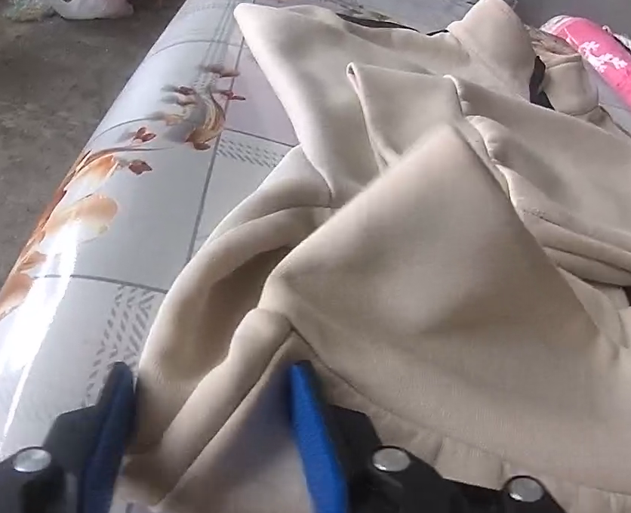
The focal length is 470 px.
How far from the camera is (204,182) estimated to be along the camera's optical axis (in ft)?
0.61

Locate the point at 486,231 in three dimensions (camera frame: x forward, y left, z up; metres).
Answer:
(0.137, -0.053, 0.008)

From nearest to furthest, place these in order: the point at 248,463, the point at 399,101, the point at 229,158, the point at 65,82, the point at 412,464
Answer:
1. the point at 412,464
2. the point at 248,463
3. the point at 229,158
4. the point at 399,101
5. the point at 65,82

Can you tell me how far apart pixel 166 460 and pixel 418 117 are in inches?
8.25

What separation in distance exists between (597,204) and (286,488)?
0.28 m

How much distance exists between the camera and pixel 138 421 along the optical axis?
107 mm

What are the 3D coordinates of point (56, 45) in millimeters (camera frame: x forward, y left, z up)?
(1095, 723, 629)

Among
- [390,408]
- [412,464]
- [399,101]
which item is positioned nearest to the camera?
[412,464]

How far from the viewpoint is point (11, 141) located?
81.6 cm

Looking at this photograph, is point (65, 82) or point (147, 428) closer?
point (147, 428)

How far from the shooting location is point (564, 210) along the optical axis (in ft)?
0.72

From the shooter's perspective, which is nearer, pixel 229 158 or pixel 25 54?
pixel 229 158

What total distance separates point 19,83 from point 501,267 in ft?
4.00

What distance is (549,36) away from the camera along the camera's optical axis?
2.144ft

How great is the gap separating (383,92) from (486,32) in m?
0.18

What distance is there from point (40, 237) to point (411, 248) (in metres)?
0.14

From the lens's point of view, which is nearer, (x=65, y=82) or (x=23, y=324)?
(x=23, y=324)

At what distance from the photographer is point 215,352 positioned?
0.13 metres

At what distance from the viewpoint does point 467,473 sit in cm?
12.6

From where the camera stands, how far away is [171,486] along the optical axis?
0.10 metres

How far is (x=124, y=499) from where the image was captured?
0.10 m

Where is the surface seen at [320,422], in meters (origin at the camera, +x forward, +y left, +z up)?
(0.093, -0.002, -0.034)

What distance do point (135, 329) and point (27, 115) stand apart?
101.3cm
